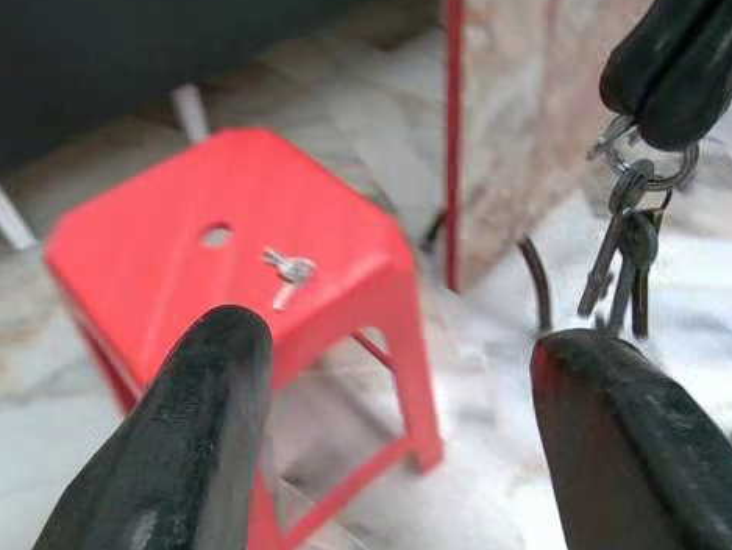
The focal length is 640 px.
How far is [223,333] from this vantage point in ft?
0.292

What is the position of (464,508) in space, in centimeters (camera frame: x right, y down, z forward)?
(12.8, 30.4, 81.6)

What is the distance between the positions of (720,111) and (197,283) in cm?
43.7

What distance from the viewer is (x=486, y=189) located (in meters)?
0.686

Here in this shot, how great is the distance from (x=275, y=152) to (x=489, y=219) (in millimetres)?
256

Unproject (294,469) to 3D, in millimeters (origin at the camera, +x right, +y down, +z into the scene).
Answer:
(-98, 266, 855)

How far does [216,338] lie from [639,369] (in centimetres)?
5.5

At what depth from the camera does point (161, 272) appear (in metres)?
0.534

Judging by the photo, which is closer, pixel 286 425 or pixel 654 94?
pixel 654 94

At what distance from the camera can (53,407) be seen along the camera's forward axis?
3.085 ft

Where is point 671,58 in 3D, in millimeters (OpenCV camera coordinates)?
(68, -48, 146)

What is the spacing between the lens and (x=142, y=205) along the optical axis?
597 millimetres

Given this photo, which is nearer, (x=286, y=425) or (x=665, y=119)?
(x=665, y=119)

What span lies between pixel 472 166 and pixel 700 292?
589 millimetres

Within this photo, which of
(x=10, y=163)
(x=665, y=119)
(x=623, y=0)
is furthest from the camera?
(x=10, y=163)

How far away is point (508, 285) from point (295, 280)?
605 millimetres

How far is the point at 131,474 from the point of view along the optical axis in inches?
2.35

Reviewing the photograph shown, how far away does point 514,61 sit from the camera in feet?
1.943

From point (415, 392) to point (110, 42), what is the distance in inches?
27.47

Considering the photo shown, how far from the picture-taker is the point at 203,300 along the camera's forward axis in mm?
509

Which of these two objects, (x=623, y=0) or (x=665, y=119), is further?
(x=623, y=0)

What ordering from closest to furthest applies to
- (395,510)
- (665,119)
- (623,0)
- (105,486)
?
(105,486)
(665,119)
(623,0)
(395,510)

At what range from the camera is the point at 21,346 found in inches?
39.97
